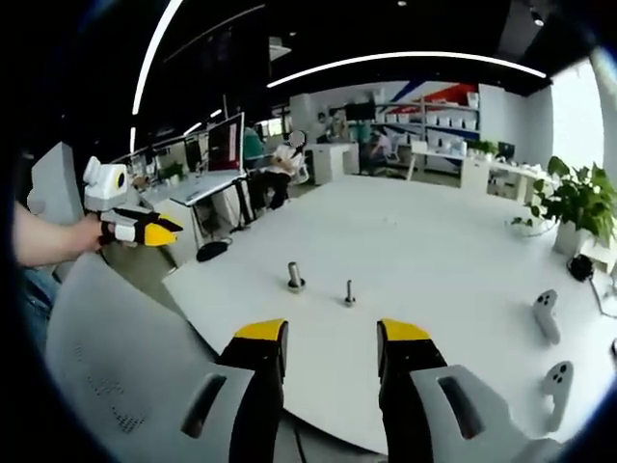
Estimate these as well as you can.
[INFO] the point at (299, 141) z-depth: 9 feet
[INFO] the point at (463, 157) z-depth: 7 feet
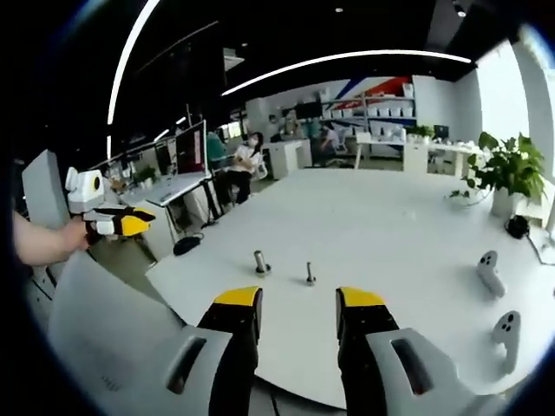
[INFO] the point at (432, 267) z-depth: 1 foot
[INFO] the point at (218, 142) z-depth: 7 feet
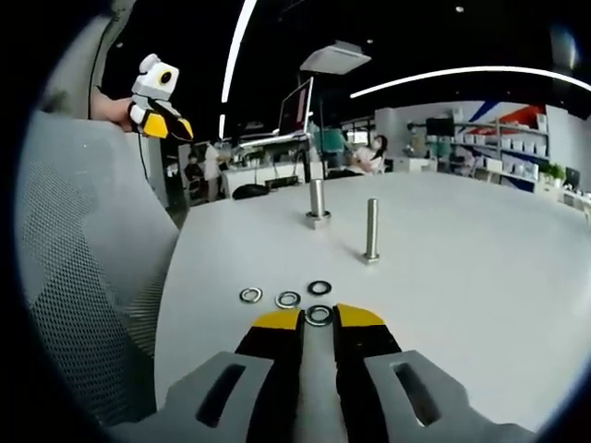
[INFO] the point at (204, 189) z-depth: 11 feet
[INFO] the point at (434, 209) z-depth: 1 foot
